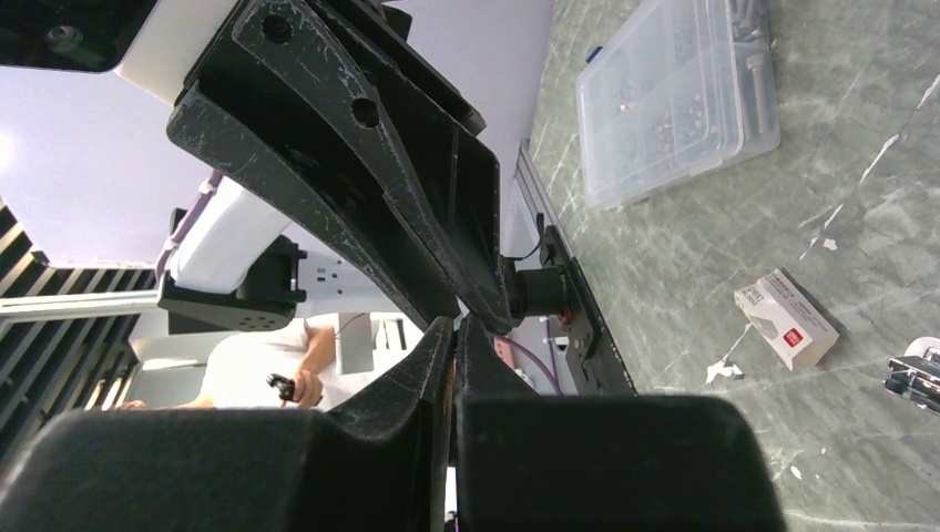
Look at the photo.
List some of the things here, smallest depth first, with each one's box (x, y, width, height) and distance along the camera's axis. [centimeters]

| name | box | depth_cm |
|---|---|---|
| small cardboard box | [734, 269, 105, 101] | 26.2 |
| silver metal part | [746, 53, 26, 81] | 29.0 |
| clear plastic case | [576, 0, 204, 208] | 31.6 |

